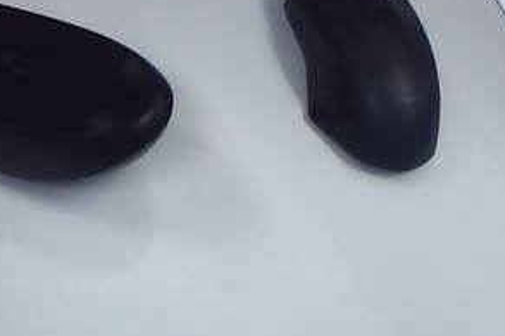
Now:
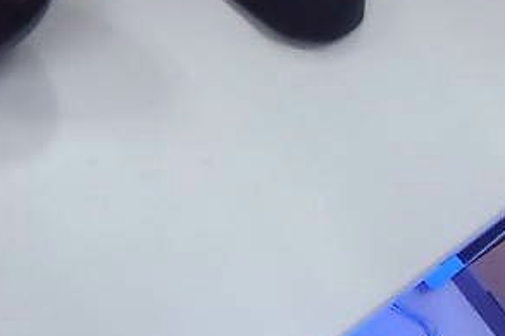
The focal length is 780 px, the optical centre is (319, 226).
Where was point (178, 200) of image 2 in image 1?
[256, 313]
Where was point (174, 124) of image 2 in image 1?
[258, 241]
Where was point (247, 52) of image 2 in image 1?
[327, 178]
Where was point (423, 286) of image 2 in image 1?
out of view
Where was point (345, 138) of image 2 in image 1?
[412, 265]
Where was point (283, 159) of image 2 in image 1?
[354, 281]
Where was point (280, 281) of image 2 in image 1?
out of view
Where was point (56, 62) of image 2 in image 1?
[157, 176]
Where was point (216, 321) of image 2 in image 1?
out of view
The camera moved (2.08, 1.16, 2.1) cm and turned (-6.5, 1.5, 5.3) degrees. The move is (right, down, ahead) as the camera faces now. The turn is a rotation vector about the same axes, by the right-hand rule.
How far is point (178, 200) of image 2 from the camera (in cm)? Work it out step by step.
In image 1: (256, 313)
Lens distortion: small
Corrected for the turn = (256, 313) rotated by (6.5, -1.5, -5.3) degrees = (240, 231)
Disparity in x = 240 - 178 = 62 px
Pixels from centre = 240 - 319 = -79 px
Depth = (focal length × move right - pixels from centre × move ahead) / disparity = (780 × 2.08 - (-79) × 2.1) / 62 = (1622.4 - (-165.9)) / 62 = 1788.3 / 62 = 28.8 cm
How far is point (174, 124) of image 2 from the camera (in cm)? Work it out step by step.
In image 1: (258, 241)
Lens distortion: small
Corrected for the turn = (258, 241) rotated by (6.5, -1.5, -5.3) degrees = (235, 159)
Disparity in x = 235 - 174 = 61 px
Pixels from centre = 235 - 319 = -84 px
Depth = (focal length × move right - pixels from centre × move ahead) / disparity = (780 × 2.08 - (-84) × 2.1) / 61 = (1622.4 - (-176.4)) / 61 = 1798.8 / 61 = 29.5 cm
